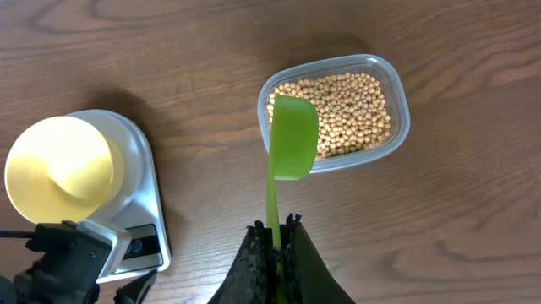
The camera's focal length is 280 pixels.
**How far from the camera would you say the spot at (x=436, y=175) is?**
roughly 14.2 in

**What's the depth of the spot at (x=497, y=110) in this frame?**
roughly 14.5 in

**Distance of the spot at (x=211, y=241) from the lens?**
roughly 14.3 in

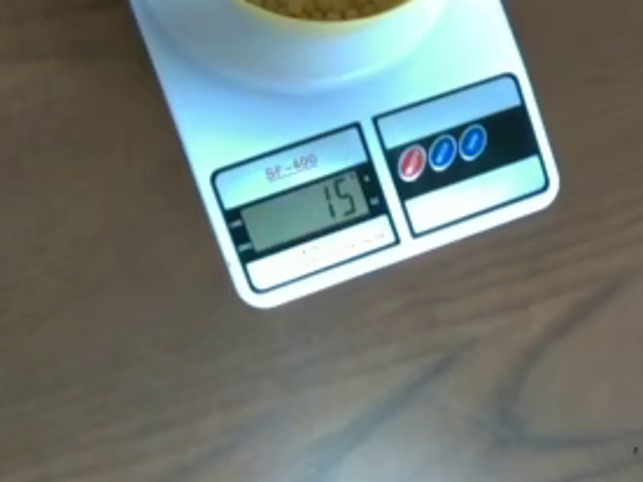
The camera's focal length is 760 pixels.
**How far from the camera would you say the spot at (x=304, y=308) is?**
roughly 13.5 in

**What's the depth of the spot at (x=352, y=324) in this frame?**
roughly 13.5 in

**Distance of the spot at (x=632, y=303) from the lens?**
roughly 13.7 in

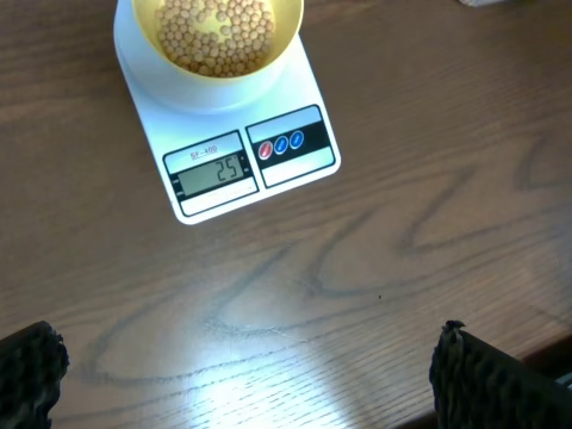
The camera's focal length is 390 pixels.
**How far from the camera would you say the spot at (x=107, y=260) is?**
roughly 12.5 in

**What's the depth of the spot at (x=520, y=76) in this frame?**
roughly 16.1 in

**Distance of the spot at (x=442, y=206) from the lens?**
roughly 15.2 in

